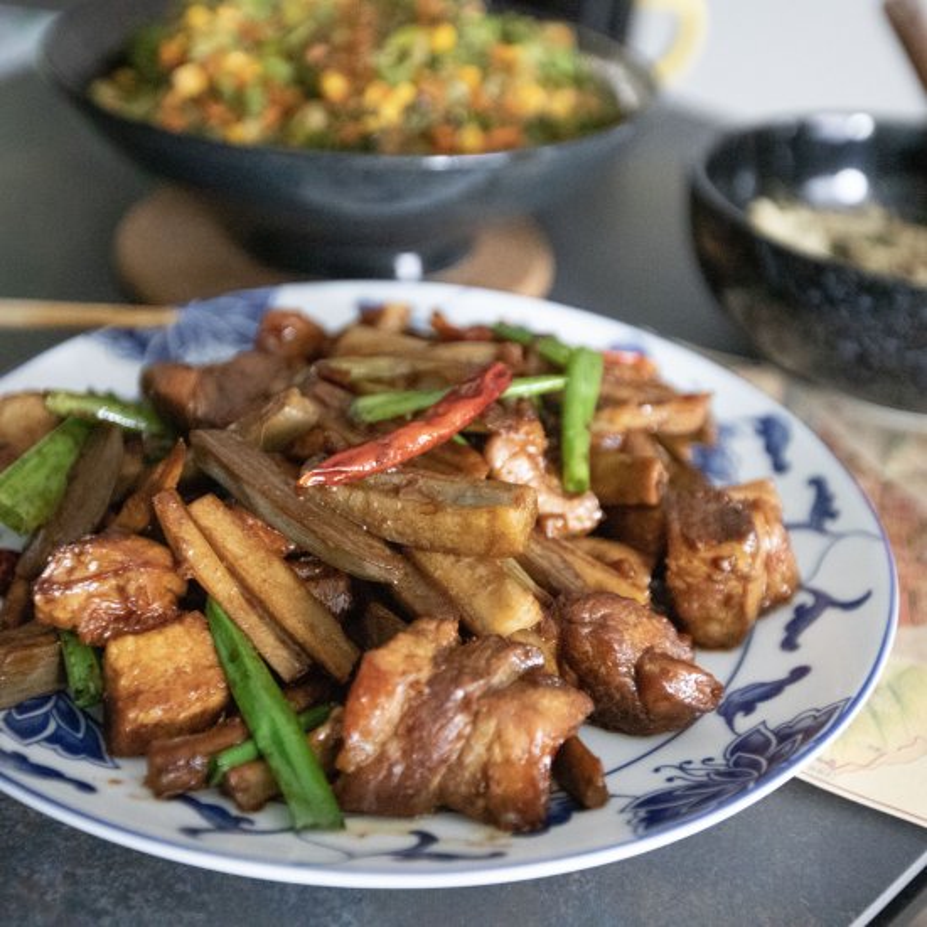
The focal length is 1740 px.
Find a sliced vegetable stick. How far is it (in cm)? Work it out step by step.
Position in the image: (440, 511)
Edges: (326, 496), (533, 523)
Span in the image = sqrt((533 - 326)^2 + (523 - 496)^2) = 209 px
Actual span ≈ 5.4 cm
Depth = focal length * actual span / span in the image = 1740 * 5.4 / 209 = 45.0 cm
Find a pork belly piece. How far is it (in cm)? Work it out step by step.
Position in the image: (454, 727)
Edges: (346, 730), (585, 717)
Span in the image = sqrt((585 - 346)^2 + (730 - 717)^2) = 239 px
Actual span ≈ 5.6 cm
Depth = focal length * actual span / span in the image = 1740 * 5.6 / 239 = 40.8 cm
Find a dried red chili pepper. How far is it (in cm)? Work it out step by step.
Position in the image: (415, 432)
Edges: (304, 486), (511, 378)
Span in the image = sqrt((511 - 304)^2 + (486 - 378)^2) = 233 px
Actual span ≈ 6.3 cm
Depth = focal length * actual span / span in the image = 1740 * 6.3 / 233 = 47.0 cm
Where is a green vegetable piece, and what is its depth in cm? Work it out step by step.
Position in the image: (273, 727)
Edges: (209, 600), (326, 828)
Span in the image = sqrt((326 - 209)^2 + (828 - 600)^2) = 256 px
Actual span ≈ 6.0 cm
Depth = focal length * actual span / span in the image = 1740 * 6.0 / 256 = 40.8 cm
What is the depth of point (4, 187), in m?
0.770
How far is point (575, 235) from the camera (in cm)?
77.1
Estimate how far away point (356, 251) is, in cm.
65.1
